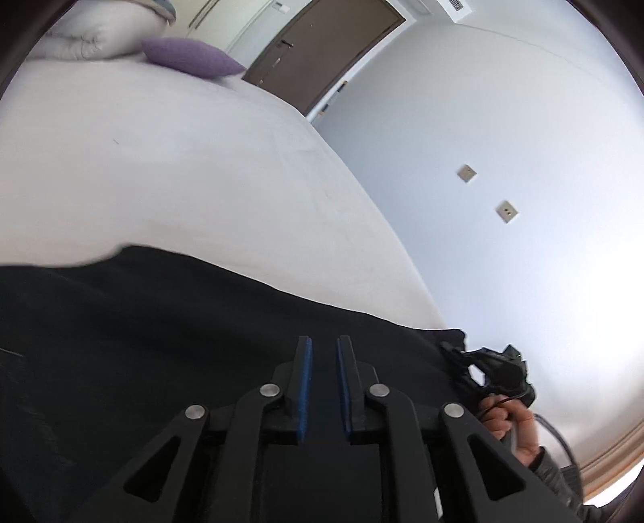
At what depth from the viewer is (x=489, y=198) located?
1.02 meters

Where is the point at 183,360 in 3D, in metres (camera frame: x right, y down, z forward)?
(-0.084, 0.048, 0.126)

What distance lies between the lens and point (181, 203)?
22.6 cm

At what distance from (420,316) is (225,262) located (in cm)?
31.6

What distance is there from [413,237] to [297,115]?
90.5cm

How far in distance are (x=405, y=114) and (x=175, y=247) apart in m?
1.93

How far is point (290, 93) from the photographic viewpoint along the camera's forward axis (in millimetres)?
2116

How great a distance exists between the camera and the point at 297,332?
206 millimetres

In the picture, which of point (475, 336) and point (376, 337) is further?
point (475, 336)

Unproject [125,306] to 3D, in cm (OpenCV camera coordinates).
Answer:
(-13.2, 1.8, 12.6)

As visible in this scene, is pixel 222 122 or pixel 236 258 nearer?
pixel 236 258

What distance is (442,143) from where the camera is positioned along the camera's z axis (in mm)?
1239

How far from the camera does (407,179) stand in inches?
55.99

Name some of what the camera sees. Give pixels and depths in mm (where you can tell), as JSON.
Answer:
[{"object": "white bed", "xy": [160, 181], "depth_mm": 223}, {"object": "brown door", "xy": [322, 48]}, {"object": "purple pillow", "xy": [188, 62]}, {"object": "folded duvet", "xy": [108, 36]}]

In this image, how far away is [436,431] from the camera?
64 millimetres

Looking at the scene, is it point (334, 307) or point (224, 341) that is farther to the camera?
point (334, 307)

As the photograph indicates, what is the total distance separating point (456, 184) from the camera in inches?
45.90
